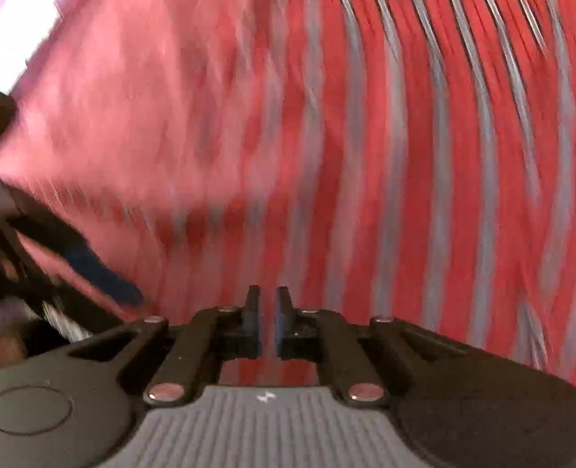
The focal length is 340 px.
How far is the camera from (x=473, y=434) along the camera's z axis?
0.148 ft

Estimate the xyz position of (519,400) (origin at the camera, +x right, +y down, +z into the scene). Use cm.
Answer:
(4.7, 3.4, 5.0)

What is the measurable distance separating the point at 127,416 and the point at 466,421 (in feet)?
0.20

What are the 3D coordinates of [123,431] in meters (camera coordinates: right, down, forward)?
(-0.028, 0.035, 0.046)

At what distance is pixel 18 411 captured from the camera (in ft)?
0.14

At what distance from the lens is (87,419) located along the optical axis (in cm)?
4.7

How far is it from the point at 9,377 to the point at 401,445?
7.9 centimetres

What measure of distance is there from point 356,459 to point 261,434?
0.02 metres

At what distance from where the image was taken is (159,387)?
2.32 inches

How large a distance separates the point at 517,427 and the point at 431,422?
1.7 centimetres

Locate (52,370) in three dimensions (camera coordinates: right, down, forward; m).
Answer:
(-0.051, 0.030, 0.056)

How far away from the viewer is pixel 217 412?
5.4 centimetres

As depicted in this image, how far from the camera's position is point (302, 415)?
55 mm

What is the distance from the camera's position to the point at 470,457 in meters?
0.04

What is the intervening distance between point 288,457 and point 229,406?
1.6cm

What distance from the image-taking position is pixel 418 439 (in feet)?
0.15

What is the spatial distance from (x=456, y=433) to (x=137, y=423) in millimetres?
56

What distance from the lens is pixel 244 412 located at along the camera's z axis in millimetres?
55
